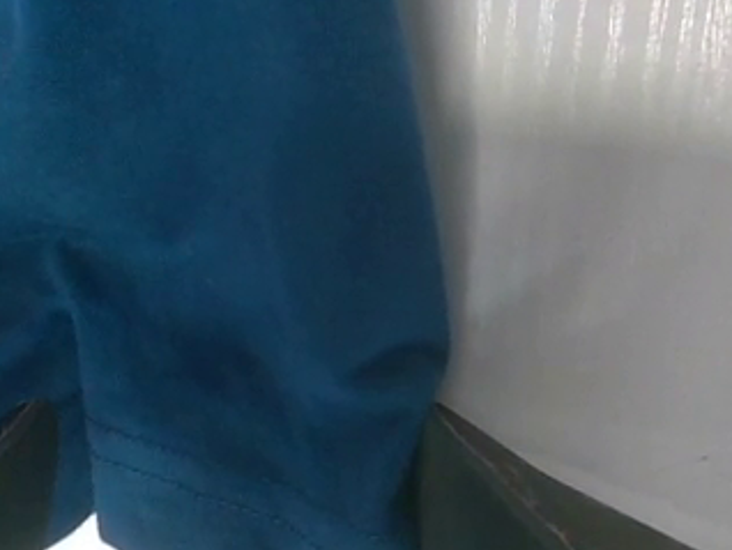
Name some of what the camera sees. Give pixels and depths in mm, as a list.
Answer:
- bunched hem [256,521]: 154 mm

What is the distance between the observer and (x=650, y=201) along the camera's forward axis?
0.401 feet

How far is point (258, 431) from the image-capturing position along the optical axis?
0.496ft

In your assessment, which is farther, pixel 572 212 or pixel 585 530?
pixel 572 212

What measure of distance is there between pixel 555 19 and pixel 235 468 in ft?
0.287

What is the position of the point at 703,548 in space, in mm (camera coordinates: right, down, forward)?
(47, 38, 131)

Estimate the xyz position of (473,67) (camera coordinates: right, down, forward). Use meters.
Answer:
(0.015, -0.029, 0.131)

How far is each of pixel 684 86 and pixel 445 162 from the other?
35mm

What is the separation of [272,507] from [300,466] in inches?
0.40

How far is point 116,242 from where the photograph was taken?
0.149 metres

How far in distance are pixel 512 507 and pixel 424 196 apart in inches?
2.00

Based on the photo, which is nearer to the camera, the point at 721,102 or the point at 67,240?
the point at 721,102

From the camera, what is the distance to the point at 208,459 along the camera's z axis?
0.511 feet

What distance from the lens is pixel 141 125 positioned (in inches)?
5.46

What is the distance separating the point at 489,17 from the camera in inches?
5.02

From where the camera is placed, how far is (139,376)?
0.158m

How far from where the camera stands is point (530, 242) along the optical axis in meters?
0.133

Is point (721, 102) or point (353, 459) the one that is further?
point (353, 459)
